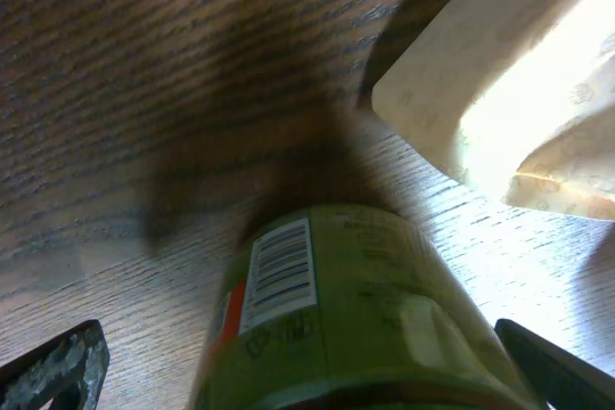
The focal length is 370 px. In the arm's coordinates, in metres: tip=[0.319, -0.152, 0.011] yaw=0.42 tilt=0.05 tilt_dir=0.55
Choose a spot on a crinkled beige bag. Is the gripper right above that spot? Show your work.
Crinkled beige bag: at (523, 92)
Going straight down, the gripper lands at: (297, 289)
Gap right in the image ≈ 0.042 m
Gap up in the image ≈ 0.061 m
Image right, in the arm's axes = (cos(yaw), sin(yaw)) = (cos(0.42), sin(0.42)) = (0.913, 0.408)
Image up, in the arm's axes = (-sin(yaw), cos(yaw)) = (-0.408, 0.913)
Move = gap right · image right + gap up · image up = 0.042 · (0.913, 0.408) + 0.061 · (-0.408, 0.913) = (0.013, 0.073) m
New position = tip + move = (0.319, -0.152) + (0.013, 0.073) = (0.332, -0.079) m
Distance to move = √(0.013² + 0.073²) = 0.074 m
Lined up (within 0.02 m)? 0.074 ≥ 0.02, so no
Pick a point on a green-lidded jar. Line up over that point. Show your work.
Green-lidded jar: at (351, 329)
Going straight down, the gripper lands at: (297, 289)
Gap right in the image ≈ 0.007 m
Gap up in the image ≈ 0.030 m (measured in the arm's xy plane; from this camera angle, the point appears below the landing spot)
Image right, in the arm's axes = (cos(yaw), sin(yaw)) = (cos(0.42), sin(0.42)) = (0.913, 0.408)
Image up, in the arm's axes = (-sin(yaw), cos(yaw)) = (-0.408, 0.913)
Move = gap right · image right + gap up · image up = 0.007 · (0.913, 0.408) + 0.030 · (-0.408, 0.913) = (-0.006, 0.030) m
New position = tip + move = (0.319, -0.152) + (-0.006, 0.030) = (0.313, -0.122) m
Distance to move = √((-0.006)² + 0.030²) = 0.031 m
Lined up to begin with (within 0.02 m)? 0.031 ≥ 0.02, so no
